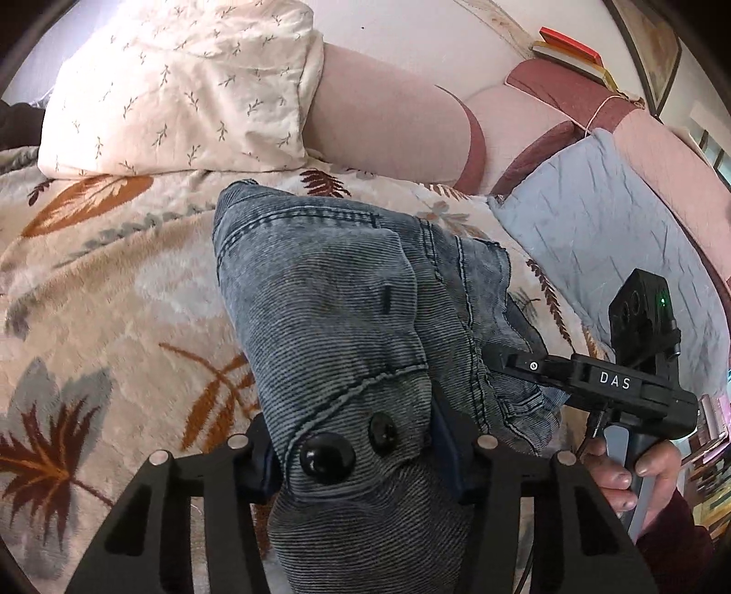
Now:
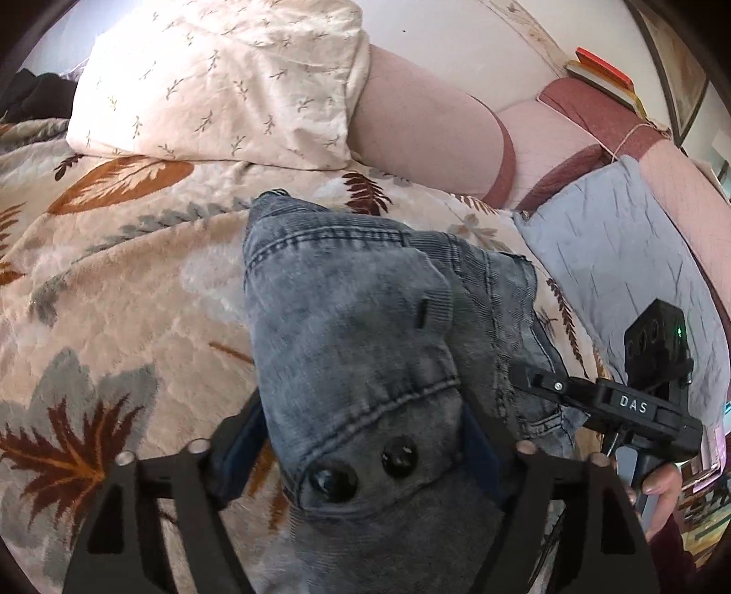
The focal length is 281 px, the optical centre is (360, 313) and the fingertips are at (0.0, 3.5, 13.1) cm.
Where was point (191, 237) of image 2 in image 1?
[144, 245]
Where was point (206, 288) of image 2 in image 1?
[158, 292]
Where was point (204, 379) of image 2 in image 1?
[153, 378]
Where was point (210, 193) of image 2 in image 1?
[167, 202]
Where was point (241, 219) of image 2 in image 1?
[191, 223]
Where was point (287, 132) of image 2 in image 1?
[239, 137]
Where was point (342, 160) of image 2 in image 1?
[297, 158]
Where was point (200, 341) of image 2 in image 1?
[150, 343]
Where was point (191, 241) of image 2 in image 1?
[145, 250]
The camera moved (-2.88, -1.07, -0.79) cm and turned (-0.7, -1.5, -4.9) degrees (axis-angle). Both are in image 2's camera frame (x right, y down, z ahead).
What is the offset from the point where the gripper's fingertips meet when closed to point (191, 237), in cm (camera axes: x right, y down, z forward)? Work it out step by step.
Match in image 1: (144, 245)
Lens distortion: too large to triangulate
Depth ~ 16.5 cm
Right of the camera ~ -11.8 cm
Down from the camera ~ -5.3 cm
Offset = (right, down, depth) - fingertips = (-11.8, -5.3, 16.5) - (0.0, 3.5, 13.1) = (-11.8, -8.8, 3.4) cm
Would the fingertips close on that exact spot? no
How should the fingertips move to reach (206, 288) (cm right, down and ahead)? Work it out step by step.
Match in image 1: (158, 292)
Lens distortion: too large to triangulate
Depth ~ 16.1 cm
Right of the camera ~ -9.9 cm
Down from the camera ~ -1.7 cm
Offset = (right, down, depth) - fingertips = (-9.9, -1.7, 16.1) - (0.0, 3.5, 13.1) = (-9.9, -5.2, 3.0) cm
Would the fingertips close on that exact spot? no
